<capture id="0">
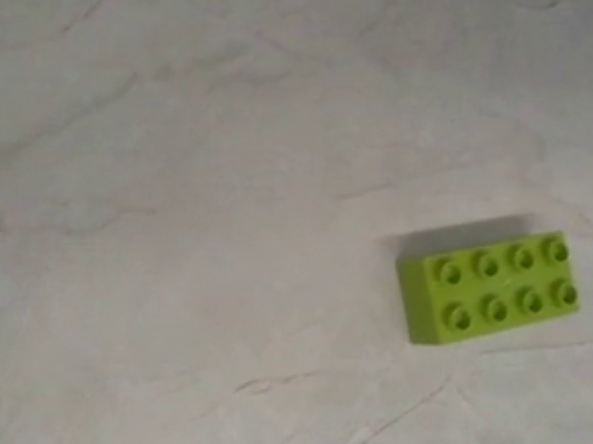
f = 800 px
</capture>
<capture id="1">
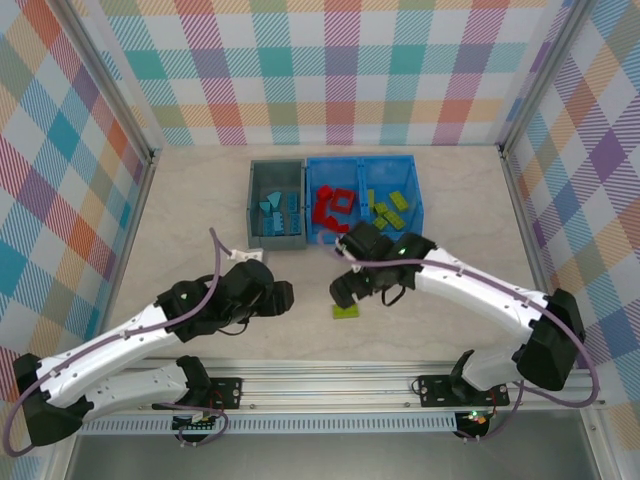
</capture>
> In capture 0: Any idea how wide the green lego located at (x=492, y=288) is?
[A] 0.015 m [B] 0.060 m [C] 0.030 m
[C]
